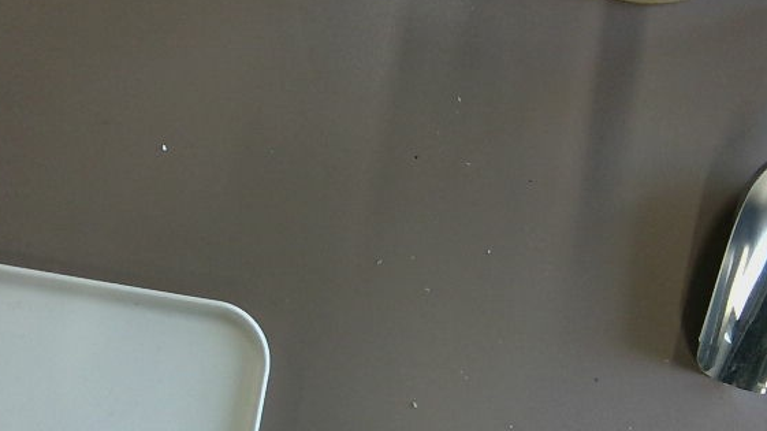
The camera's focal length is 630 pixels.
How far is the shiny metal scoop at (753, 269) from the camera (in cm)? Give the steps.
True size ~ 12.3 cm
Edge pixels: (753, 177), (753, 392)
Size in pixels = 392 - 177 = 215 px
Distance = focal length * true size / size in pixels = 630 * 12.3 / 215 = 36.0 cm
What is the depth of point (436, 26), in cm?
38.5
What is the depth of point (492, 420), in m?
0.367
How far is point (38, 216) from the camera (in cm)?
37.0
